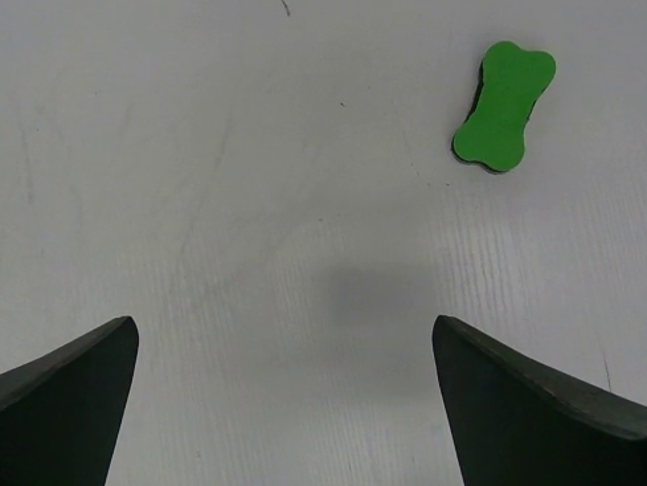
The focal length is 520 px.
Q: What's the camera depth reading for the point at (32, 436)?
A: The camera sees the point at (32, 436) at a depth of 0.086 m.
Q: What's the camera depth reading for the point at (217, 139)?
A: The camera sees the point at (217, 139) at a depth of 0.353 m.
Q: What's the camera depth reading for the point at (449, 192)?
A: The camera sees the point at (449, 192) at a depth of 0.329 m.
